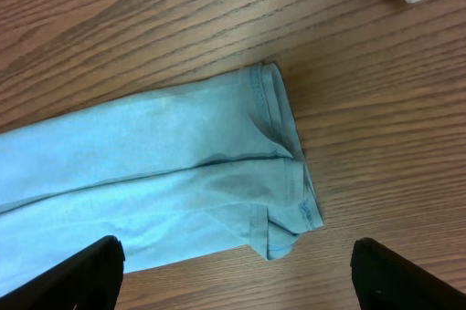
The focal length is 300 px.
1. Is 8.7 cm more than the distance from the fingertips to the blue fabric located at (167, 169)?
nope
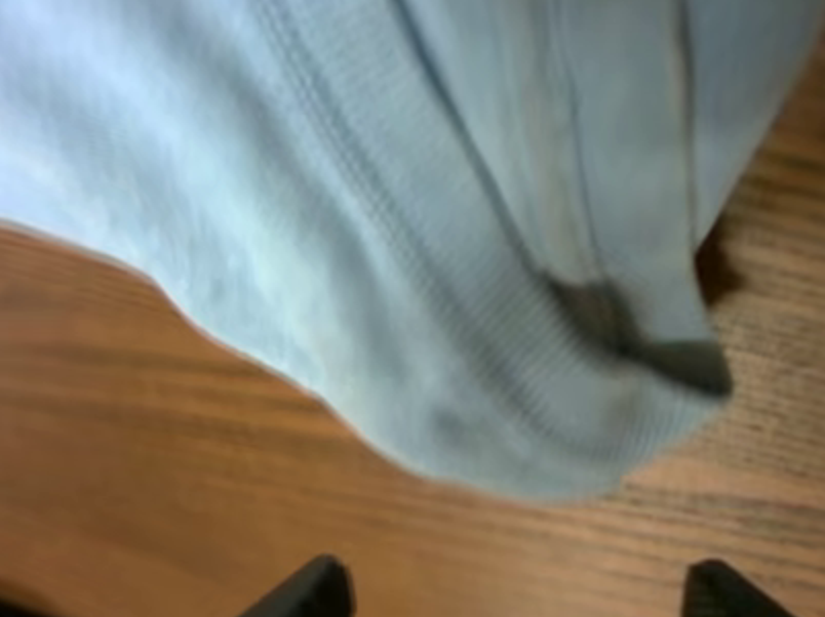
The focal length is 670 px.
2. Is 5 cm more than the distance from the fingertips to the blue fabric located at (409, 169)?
nope
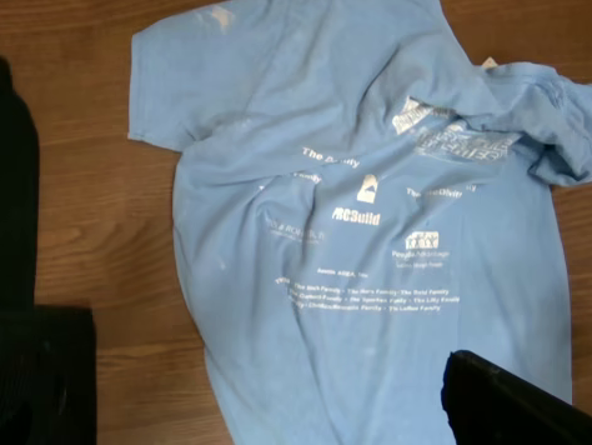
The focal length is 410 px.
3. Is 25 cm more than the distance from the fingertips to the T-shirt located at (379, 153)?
nope
